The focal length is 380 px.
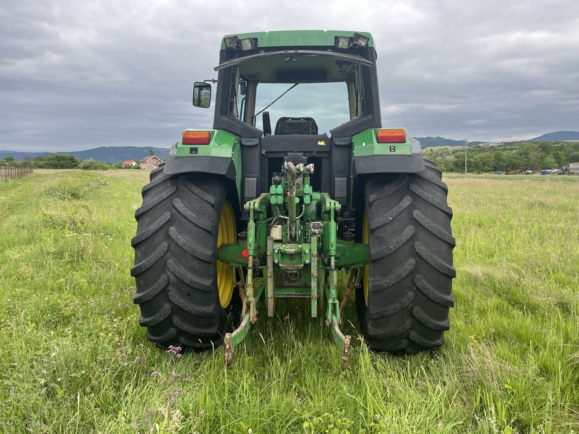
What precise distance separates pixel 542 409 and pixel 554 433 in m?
0.14

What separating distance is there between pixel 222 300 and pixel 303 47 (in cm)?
229

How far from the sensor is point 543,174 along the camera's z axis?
63.8 meters

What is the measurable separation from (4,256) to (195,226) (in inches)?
168

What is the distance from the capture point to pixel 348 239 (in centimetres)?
312

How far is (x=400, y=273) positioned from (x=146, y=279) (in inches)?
63.0

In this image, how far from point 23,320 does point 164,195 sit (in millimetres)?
1488

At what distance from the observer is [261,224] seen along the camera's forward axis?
276 cm

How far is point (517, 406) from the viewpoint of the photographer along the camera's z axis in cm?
203

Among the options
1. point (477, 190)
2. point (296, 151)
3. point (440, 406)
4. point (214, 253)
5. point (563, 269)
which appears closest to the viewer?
point (440, 406)

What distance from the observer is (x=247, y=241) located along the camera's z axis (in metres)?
2.58

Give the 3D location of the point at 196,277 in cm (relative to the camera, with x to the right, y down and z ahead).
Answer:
(-59, 39, 245)

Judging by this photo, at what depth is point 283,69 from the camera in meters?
3.86

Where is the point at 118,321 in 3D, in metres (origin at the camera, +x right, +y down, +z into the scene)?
(-1.34, 0.82, 3.02)

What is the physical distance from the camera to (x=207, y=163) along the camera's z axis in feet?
8.58

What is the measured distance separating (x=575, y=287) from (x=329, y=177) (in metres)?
2.75

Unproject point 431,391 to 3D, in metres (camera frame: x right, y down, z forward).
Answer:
(0.79, 0.96, 2.12)

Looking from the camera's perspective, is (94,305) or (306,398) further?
(94,305)

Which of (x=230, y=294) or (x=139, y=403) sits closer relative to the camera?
(x=139, y=403)

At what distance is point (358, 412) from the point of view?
6.50 feet

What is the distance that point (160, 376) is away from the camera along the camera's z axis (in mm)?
2221

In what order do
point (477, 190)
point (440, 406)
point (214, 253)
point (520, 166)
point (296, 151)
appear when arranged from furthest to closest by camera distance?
point (520, 166)
point (477, 190)
point (296, 151)
point (214, 253)
point (440, 406)

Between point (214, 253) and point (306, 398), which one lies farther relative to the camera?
point (214, 253)
